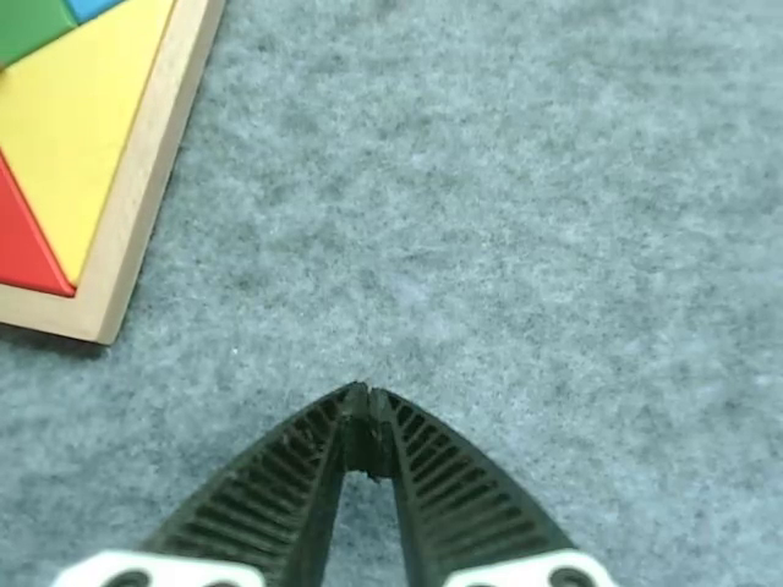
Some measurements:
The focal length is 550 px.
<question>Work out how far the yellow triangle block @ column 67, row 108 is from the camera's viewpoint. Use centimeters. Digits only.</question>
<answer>15.1</answer>
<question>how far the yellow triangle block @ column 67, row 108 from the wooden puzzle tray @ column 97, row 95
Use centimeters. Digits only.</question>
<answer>0.9</answer>
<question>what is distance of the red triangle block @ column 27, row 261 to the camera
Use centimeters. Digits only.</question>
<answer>14.2</answer>
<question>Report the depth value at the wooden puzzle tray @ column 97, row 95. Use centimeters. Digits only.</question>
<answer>15.2</answer>
